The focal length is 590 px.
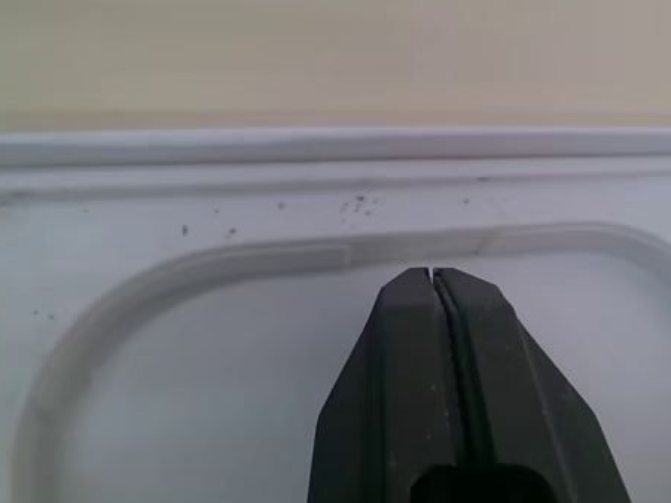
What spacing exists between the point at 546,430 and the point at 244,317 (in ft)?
0.189

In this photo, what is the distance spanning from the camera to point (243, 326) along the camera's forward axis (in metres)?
0.102

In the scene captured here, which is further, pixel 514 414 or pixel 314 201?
pixel 314 201

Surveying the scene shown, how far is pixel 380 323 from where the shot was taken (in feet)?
0.245

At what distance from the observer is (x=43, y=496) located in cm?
8.5

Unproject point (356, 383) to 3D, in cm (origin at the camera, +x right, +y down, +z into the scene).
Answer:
(0.3, 1.5, 6.9)

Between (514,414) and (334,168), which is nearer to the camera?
(514,414)

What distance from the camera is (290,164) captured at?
11.4 centimetres

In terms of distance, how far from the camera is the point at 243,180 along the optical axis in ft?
0.359

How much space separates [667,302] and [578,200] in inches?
1.12

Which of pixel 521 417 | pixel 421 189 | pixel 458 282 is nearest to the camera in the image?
pixel 521 417

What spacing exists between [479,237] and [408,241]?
0.015m

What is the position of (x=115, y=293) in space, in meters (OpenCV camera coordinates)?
(-0.036, 0.007, 0.099)

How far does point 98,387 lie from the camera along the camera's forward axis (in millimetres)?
94

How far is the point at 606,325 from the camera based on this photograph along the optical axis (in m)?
0.114

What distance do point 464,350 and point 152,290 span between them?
0.185ft

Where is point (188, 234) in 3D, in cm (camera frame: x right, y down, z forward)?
(-2.5, -0.3, 10.4)

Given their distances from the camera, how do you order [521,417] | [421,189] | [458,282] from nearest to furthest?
[521,417], [458,282], [421,189]

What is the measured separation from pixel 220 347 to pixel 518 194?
0.221ft

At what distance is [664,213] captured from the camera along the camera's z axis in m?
0.128

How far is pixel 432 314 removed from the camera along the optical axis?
2.97 inches

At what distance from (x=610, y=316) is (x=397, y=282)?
0.054 metres

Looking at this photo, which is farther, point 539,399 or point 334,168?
point 334,168
